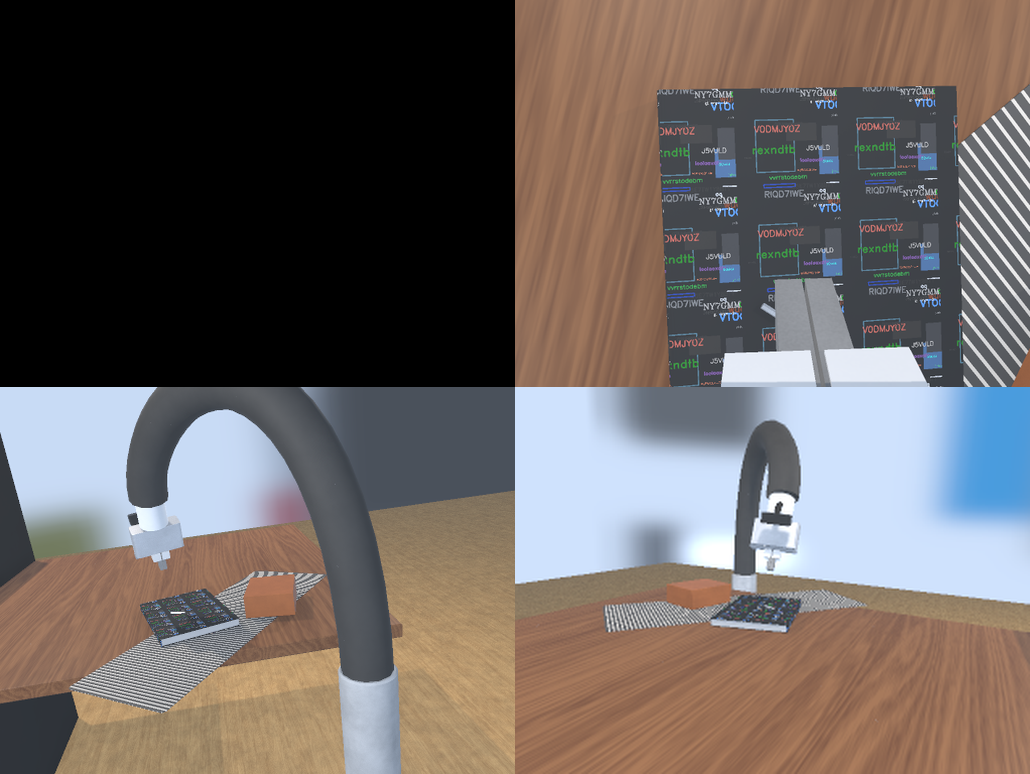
From the look of it, the book at pixel column 811, row 217 is 0.204 metres from the camera.
The segment joining pixel column 873, row 66 and the book at pixel column 811, row 217 has a length of 0.101 metres.
The z-distance from the camera to pixel column 571, row 358 is 0.211 metres.
Straight-line distance, pixel column 809, row 116 to pixel column 719, row 109: 0.050 metres.
Pixel column 675, row 347 has a depth from the camera of 0.199 metres.
